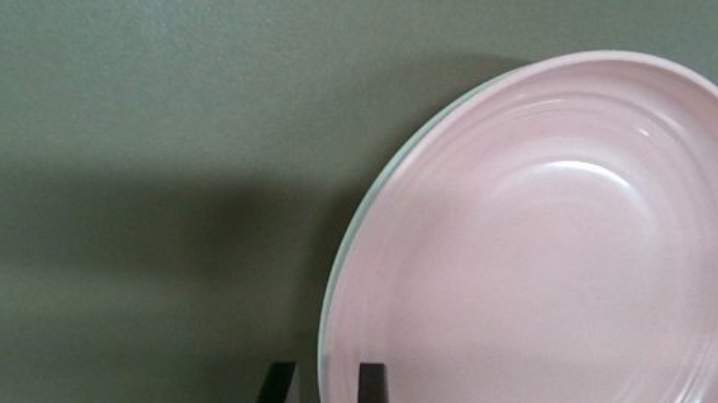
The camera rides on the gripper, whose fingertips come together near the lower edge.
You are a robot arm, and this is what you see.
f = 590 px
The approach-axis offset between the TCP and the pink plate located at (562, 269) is 0.065 metres.
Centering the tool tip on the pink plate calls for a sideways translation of 0.087 metres to the right.
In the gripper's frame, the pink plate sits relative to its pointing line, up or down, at 0.021 metres up.
